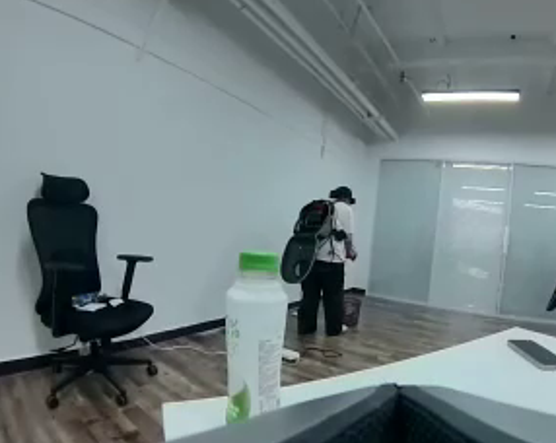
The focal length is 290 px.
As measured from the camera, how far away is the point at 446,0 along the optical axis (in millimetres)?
2547

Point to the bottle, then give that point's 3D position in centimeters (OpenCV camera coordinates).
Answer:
[253,340], at (-2.9, 11.7, 28.9)

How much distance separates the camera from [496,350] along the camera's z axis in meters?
0.462

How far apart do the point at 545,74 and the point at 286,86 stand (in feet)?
11.494

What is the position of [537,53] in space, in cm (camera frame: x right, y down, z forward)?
(287.0, -220.7, 236.0)

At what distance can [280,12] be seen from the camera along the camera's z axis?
2305 mm

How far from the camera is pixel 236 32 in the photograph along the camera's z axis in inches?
105.94

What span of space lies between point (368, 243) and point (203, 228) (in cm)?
304.0

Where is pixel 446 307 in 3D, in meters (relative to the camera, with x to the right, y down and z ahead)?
(2.526, 1.362, 3.884)

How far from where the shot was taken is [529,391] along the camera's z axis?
291 millimetres

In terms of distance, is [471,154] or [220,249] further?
[471,154]

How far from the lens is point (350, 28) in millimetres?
3143

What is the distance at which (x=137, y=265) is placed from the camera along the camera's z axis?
228.7 centimetres

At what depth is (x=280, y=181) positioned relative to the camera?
3.376 m

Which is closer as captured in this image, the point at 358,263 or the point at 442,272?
the point at 442,272

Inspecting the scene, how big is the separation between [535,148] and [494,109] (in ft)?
3.022

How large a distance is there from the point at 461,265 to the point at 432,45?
3263mm

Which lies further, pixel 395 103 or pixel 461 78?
pixel 395 103
